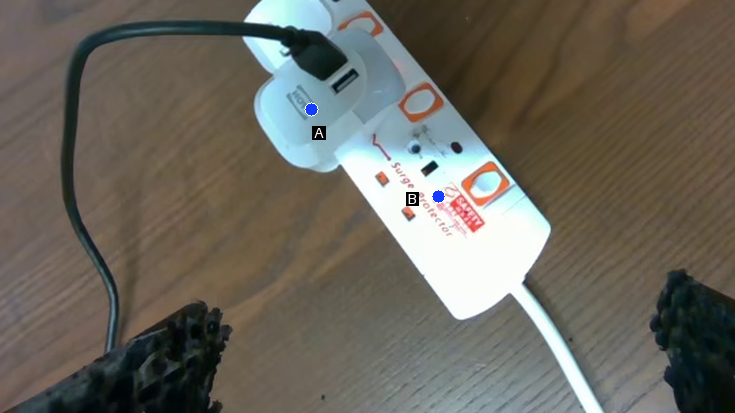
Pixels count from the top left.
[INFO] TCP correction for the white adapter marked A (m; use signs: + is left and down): [0.050, -0.012]
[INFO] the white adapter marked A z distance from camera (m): 0.200
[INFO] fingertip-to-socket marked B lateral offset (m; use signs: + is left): -0.008
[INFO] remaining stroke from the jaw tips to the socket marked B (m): 0.122
